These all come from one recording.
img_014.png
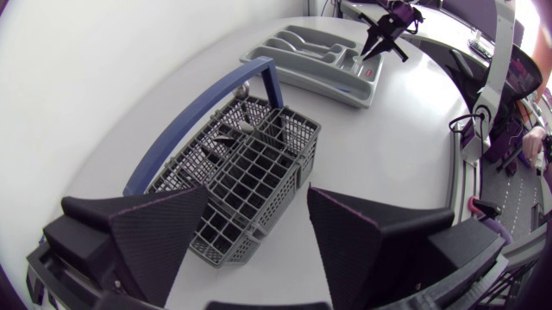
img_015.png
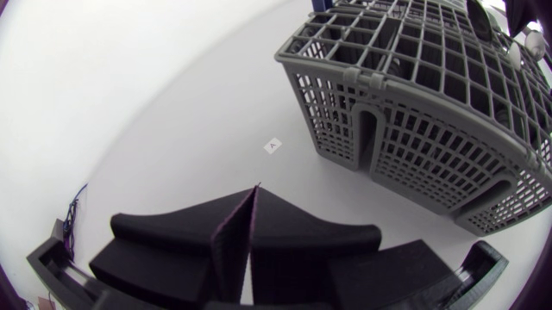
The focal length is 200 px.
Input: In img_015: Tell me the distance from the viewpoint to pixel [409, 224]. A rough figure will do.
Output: Maybe 124 millimeters.
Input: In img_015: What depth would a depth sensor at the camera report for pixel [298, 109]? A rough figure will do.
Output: 241 millimeters from the camera.
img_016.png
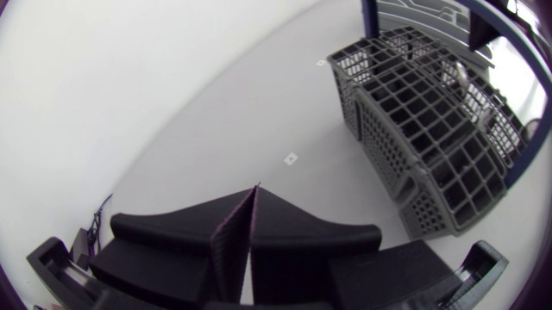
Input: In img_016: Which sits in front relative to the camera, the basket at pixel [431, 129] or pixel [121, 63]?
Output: The closer one is the basket at pixel [431, 129].
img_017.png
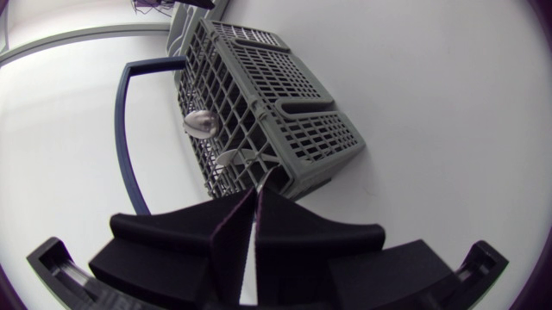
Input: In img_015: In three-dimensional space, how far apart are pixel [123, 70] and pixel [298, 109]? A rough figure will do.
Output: Looks like 435 millimeters.
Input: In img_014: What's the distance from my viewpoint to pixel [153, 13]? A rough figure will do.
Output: Approximately 457 millimeters.
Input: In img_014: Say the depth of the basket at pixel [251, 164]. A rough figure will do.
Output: I'd estimate 228 millimeters.
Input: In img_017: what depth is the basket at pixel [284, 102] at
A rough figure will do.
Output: Maybe 158 millimeters.
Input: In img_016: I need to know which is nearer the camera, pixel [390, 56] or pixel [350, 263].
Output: Pretty sure it's pixel [350, 263].
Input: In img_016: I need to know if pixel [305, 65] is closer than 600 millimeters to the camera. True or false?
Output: true
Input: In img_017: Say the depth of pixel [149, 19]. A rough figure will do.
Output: The depth is 1026 millimeters.
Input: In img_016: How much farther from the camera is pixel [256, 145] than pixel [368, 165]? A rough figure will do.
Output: About 100 millimeters.
